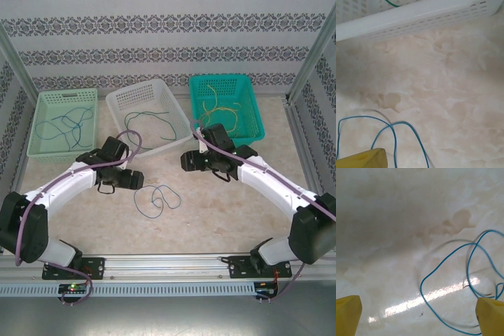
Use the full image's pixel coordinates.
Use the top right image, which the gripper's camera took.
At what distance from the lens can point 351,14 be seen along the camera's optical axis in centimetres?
27.8

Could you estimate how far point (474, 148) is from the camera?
0.217 m

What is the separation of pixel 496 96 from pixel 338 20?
22.9 centimetres

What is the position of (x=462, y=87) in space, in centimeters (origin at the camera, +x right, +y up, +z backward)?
(5.6, -0.5, -23.6)

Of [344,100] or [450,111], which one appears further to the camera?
[344,100]

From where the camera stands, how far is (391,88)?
28.1 cm

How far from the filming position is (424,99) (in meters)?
0.255

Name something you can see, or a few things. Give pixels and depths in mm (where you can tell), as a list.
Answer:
- blue cable (395,142)
- white basket (412,14): 158 mm

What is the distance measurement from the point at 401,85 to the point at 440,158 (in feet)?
0.381

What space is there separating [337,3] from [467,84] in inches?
8.15

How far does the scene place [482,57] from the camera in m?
0.231

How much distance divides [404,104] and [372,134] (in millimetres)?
69

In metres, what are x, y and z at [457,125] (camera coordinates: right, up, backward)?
(0.048, -0.054, -0.230)

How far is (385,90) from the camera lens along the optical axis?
0.932 feet

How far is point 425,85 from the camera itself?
25.8 cm

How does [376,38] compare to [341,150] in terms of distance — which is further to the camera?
[341,150]

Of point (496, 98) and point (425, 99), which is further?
point (425, 99)

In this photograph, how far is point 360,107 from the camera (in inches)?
11.74
